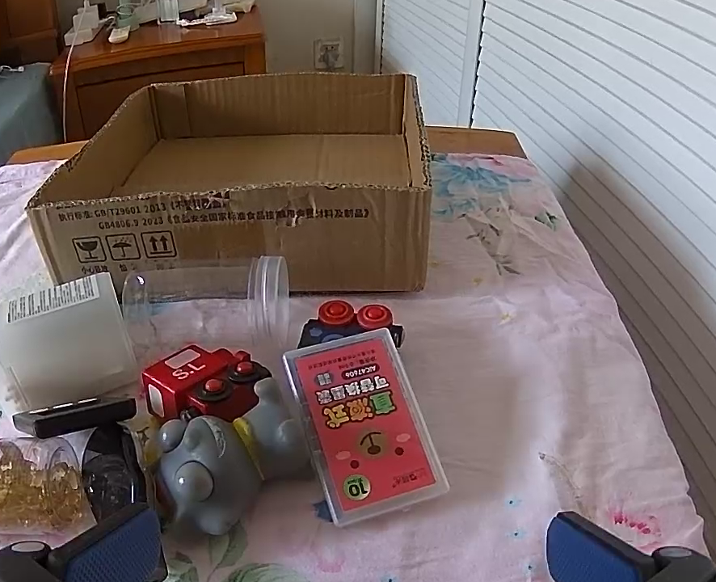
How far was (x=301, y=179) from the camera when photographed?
494 mm

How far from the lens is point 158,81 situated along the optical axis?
121.9cm

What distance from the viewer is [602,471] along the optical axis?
27.7cm

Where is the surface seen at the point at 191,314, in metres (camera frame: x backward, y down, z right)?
(-0.377, 0.013, -0.106)

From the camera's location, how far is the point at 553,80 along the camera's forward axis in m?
0.687

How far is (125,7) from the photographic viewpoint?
129.0cm

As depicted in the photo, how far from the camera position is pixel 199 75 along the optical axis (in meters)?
1.234

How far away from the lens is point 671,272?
519 mm

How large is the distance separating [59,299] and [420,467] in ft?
0.669

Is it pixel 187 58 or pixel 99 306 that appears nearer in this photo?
pixel 99 306

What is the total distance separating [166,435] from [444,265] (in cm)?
23.4

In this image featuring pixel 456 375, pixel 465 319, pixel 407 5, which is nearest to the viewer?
pixel 456 375

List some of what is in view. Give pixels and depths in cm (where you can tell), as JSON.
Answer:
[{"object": "grey toy", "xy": [215, 466], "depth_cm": 24.2}, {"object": "red toy train", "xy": [203, 381], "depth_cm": 29.2}, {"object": "clear tube", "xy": [207, 297]}, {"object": "open cardboard box", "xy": [231, 240], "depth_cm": 36.0}, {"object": "white jar", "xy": [61, 345], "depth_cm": 28.8}, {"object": "red card box", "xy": [368, 426], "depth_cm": 27.7}]

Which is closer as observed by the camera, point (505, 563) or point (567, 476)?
point (505, 563)

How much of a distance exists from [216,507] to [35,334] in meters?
0.135

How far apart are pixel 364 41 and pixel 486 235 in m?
1.375

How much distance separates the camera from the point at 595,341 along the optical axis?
1.152ft

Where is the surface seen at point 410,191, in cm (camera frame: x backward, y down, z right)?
(-34.2, -5.7, 3.0)
